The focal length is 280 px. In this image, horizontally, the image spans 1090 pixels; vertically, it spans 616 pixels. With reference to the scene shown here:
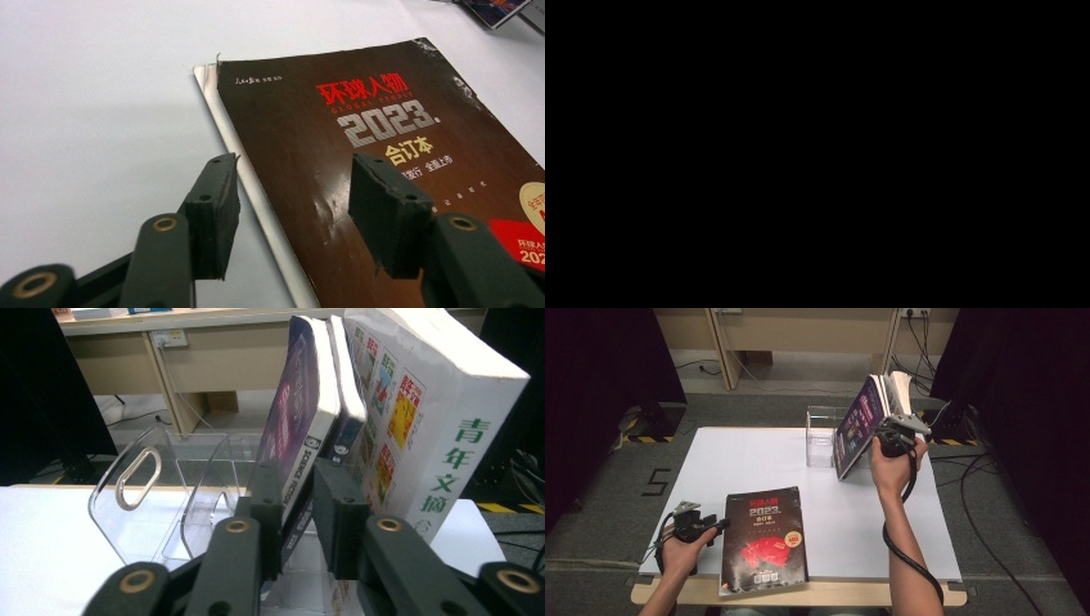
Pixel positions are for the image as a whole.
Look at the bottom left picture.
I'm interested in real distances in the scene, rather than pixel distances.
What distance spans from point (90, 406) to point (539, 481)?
2.02 metres

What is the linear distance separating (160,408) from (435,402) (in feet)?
7.65

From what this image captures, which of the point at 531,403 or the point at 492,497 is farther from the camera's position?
the point at 492,497

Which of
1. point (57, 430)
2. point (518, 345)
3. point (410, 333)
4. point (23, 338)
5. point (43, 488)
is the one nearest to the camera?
point (410, 333)

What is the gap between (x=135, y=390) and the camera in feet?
5.37

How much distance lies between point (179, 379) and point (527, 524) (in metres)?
1.74

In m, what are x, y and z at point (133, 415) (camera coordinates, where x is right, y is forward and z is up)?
(-1.079, 2.153, 0.367)

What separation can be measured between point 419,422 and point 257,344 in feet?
4.56

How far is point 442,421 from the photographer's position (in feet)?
0.30

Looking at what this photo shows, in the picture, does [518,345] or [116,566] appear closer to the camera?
[116,566]

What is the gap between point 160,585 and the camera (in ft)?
0.18

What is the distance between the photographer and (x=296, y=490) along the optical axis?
12.5cm

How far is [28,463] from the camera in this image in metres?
1.37

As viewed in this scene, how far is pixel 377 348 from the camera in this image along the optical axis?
0.15 meters

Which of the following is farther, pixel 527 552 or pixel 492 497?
pixel 492 497

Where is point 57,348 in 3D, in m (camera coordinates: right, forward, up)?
(-0.882, 1.135, 0.468)

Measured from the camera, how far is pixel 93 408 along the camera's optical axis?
4.279ft

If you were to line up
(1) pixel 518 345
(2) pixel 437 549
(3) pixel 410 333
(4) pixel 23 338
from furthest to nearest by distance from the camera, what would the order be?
(4) pixel 23 338 > (1) pixel 518 345 > (2) pixel 437 549 > (3) pixel 410 333

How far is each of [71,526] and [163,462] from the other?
203 mm

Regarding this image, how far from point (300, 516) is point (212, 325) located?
4.614 ft

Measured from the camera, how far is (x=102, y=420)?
4.432 ft

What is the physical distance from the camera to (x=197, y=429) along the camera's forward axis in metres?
1.88

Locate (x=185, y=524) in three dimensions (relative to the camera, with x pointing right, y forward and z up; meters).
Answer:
(-0.073, 0.236, -0.052)
